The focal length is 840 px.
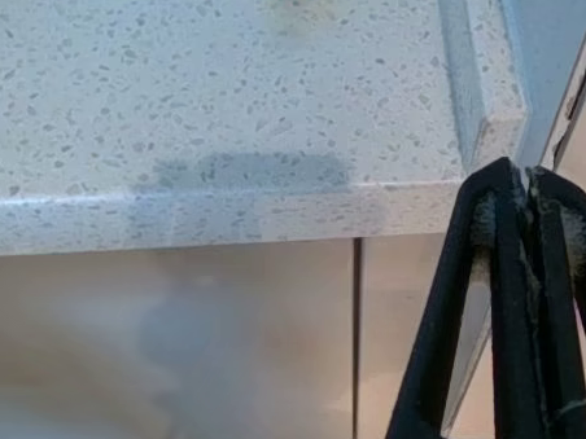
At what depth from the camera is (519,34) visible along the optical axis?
280 mm

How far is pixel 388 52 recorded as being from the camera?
33.6cm

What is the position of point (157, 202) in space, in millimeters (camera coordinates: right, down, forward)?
(-46, -6, 314)

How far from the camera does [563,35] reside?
23.3 centimetres

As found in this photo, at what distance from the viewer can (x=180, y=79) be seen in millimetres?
335

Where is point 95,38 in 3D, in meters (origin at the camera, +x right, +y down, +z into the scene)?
(-0.074, -0.070, 0.347)

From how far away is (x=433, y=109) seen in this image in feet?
1.056

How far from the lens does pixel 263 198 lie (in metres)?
0.313

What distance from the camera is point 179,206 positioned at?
31.5 cm

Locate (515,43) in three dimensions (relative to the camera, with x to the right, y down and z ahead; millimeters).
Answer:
(78, -61, 284)

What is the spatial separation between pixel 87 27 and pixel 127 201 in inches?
3.14

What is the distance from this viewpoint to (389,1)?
0.347 metres

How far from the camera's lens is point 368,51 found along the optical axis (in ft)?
1.104
